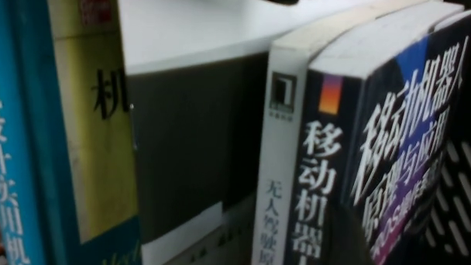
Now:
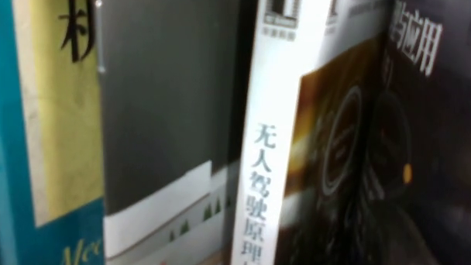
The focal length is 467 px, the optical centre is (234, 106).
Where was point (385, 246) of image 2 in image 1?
on the gripper
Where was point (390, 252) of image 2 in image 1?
on the gripper
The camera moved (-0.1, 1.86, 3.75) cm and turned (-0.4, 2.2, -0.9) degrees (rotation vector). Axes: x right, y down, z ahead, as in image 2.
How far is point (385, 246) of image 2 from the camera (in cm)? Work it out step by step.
In image 1: it moves with the camera, so can't triangulate
Depth: about 9.1 cm
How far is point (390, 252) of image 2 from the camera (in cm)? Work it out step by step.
In image 1: it moves with the camera, so can't triangulate
Depth: about 8.8 cm
